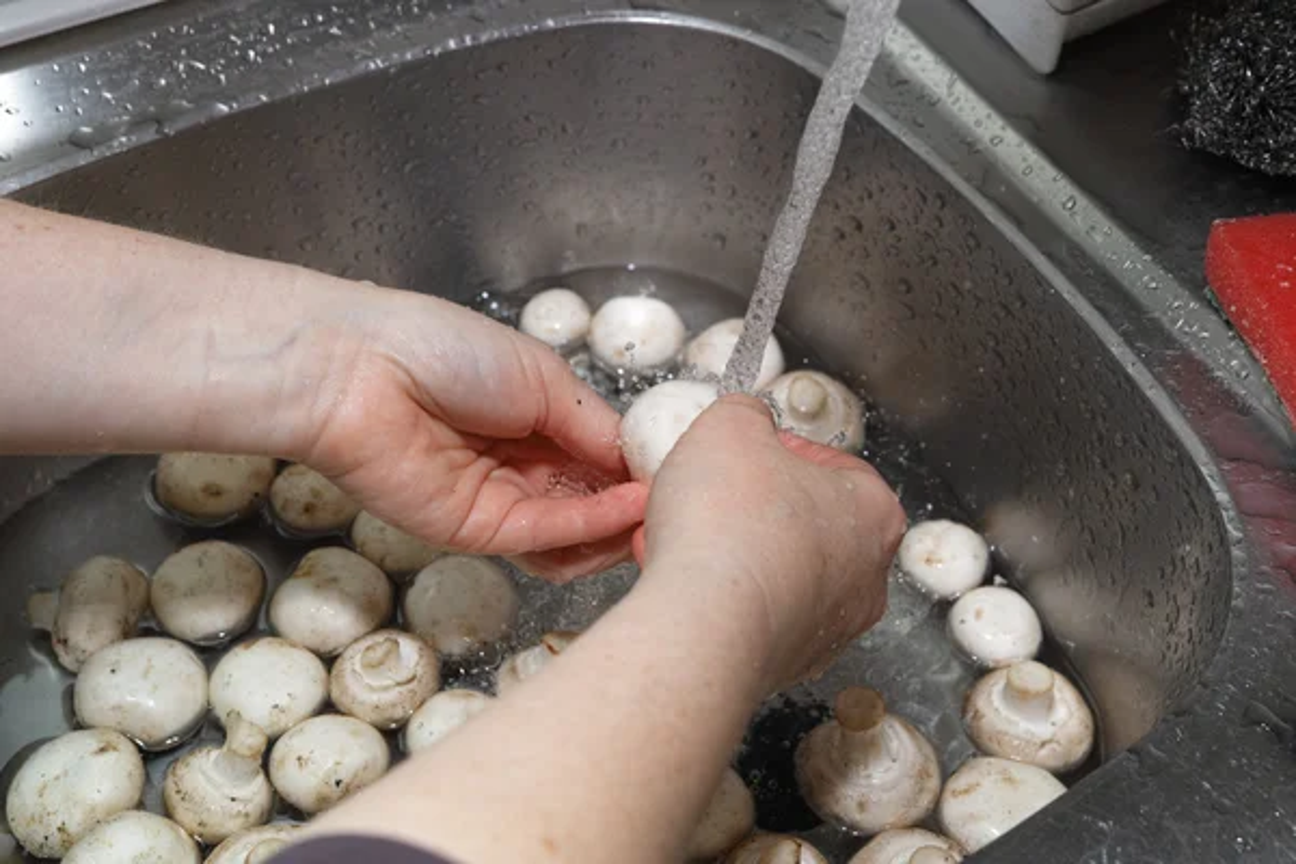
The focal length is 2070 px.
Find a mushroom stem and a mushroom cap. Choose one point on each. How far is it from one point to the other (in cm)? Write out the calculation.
Mushroom stem: at (860, 726), depth: about 61.2 cm
Mushroom cap: at (867, 767), depth: about 62.5 cm
Difference in the image plane: about 1.5 cm
Depth difference = 62.5 - 61.2 = 1.3 cm
Total distance = sqrt(difference in the image plane^2 + depth difference^2) = sqrt(1.5^2 + 1.3^2) = 2.0 cm
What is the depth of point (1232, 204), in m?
0.664
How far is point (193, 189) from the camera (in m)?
0.685
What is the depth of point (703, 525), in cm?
51.3
